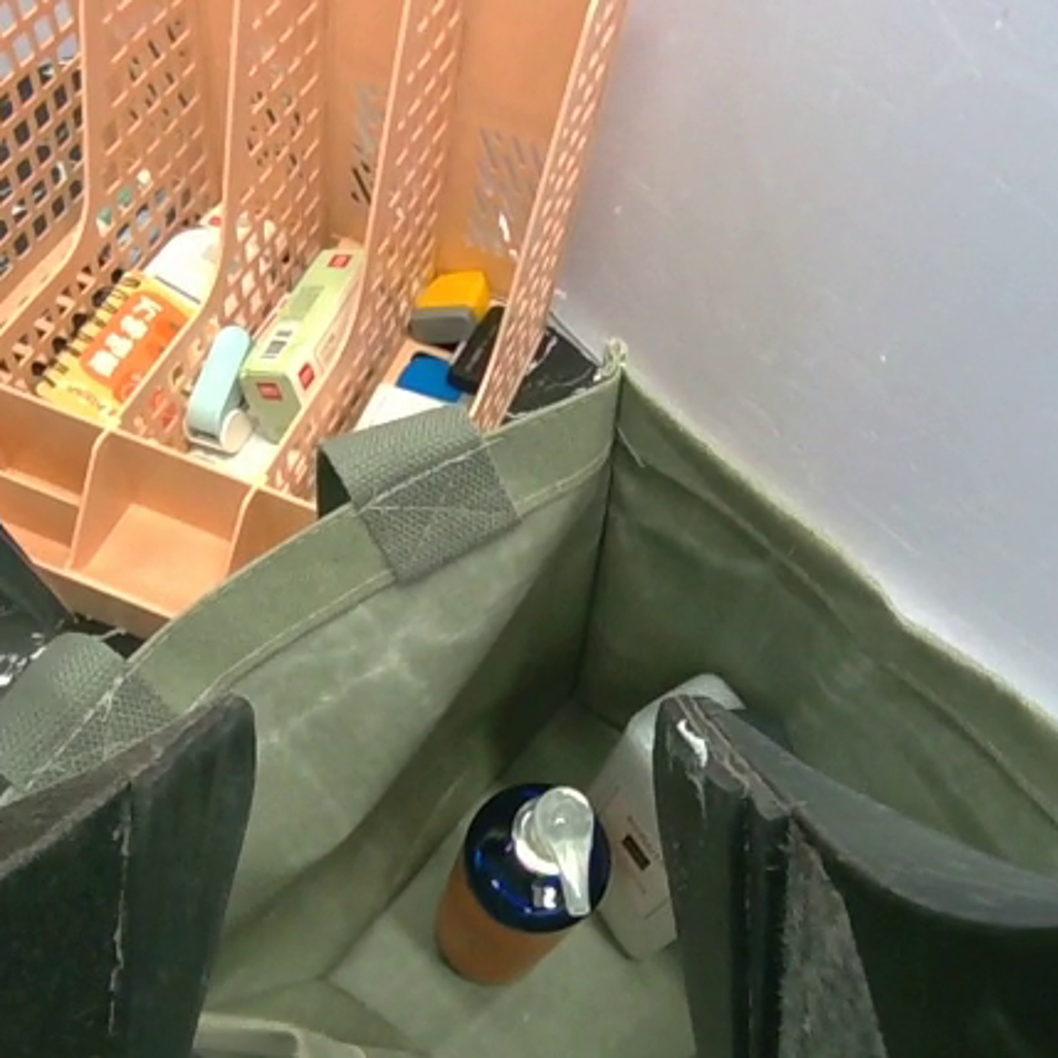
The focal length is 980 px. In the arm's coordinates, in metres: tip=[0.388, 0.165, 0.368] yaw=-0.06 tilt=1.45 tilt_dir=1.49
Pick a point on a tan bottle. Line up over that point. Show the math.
Tan bottle: pixel (532, 871)
Spot straight below the gripper: (374, 1035)
Gap right in the image ≈ 0.048 m
Gap up in the image ≈ 0.035 m
Image right, in the arm's axes = (cos(yaw), sin(yaw)) = (cos(-0.06), sin(-0.06)) = (0.998, -0.060)
Image up, in the arm's axes = (-sin(yaw), cos(yaw)) = (0.060, 0.998)
Move = gap right × image right + gap up × image up = 0.048 × (0.998, -0.060) + 0.035 × (0.060, 0.998) = (0.050, 0.032) m
Goal = tip + move = (0.388, 0.165) + (0.050, 0.032) = (0.438, 0.197) m
Length of the move = √(0.050² + 0.032²) = 0.059 m
Lined up before moving (within 0.02 m)? 0.059 ≥ 0.02, so no
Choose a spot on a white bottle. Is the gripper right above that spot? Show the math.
White bottle: pixel (636, 908)
Spot straight below the gripper: (374, 1035)
Gap right in the image ≈ 0.113 m
Gap up in the image ≈ 0.051 m
Image right, in the arm's axes = (cos(yaw), sin(yaw)) = (cos(-0.06), sin(-0.06)) = (0.998, -0.060)
Image up, in the arm's axes = (-sin(yaw), cos(yaw)) = (0.060, 0.998)
Move = gap right × image right + gap up × image up = 0.113 × (0.998, -0.060) + 0.051 × (0.060, 0.998) = (0.116, 0.044) m
Goal = tip + move = (0.388, 0.165) + (0.116, 0.044) = (0.504, 0.209) m
Length of the move = √(0.116² + 0.044²) = 0.124 m
Lined up (within 0.02 m)? 0.124 ≥ 0.02, so no
